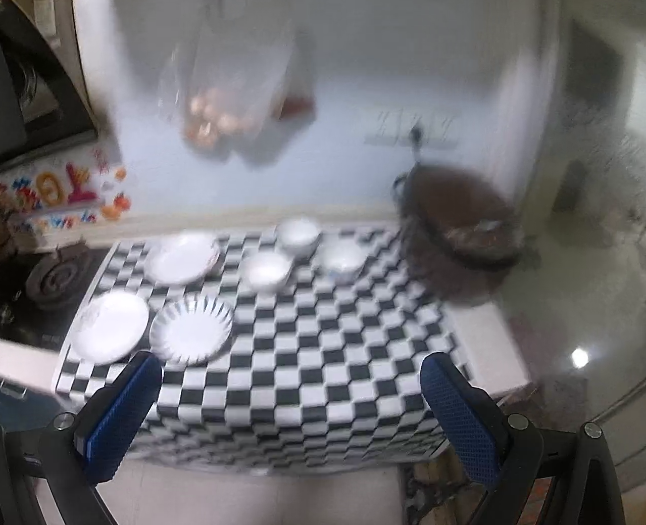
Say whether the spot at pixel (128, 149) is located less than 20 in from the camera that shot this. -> no
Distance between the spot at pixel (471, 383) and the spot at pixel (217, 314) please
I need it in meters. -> 0.538 m
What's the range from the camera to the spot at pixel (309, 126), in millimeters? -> 700 mm
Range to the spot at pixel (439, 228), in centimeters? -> 55.6 cm
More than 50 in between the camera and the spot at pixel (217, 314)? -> no
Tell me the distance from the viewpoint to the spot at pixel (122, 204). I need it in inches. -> 30.9 in
